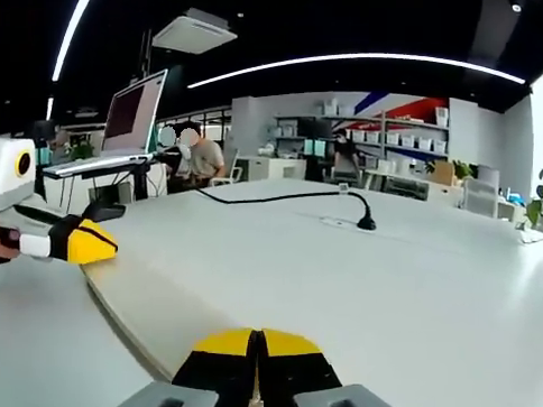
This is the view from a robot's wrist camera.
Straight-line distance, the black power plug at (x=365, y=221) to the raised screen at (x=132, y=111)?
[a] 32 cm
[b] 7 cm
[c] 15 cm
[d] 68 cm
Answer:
[d] 68 cm
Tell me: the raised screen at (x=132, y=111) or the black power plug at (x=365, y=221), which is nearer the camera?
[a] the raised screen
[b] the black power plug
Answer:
[b] the black power plug
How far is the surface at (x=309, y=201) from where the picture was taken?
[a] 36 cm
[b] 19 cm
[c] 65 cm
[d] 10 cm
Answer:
[c] 65 cm
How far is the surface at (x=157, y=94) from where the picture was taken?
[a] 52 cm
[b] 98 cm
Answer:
[a] 52 cm
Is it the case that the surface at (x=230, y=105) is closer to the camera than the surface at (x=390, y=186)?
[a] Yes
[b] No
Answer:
[b] No
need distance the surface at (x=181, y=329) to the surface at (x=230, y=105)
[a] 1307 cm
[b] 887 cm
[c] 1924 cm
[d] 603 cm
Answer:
[d] 603 cm
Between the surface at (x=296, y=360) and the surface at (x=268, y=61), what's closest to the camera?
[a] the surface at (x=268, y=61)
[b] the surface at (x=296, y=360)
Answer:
[b] the surface at (x=296, y=360)
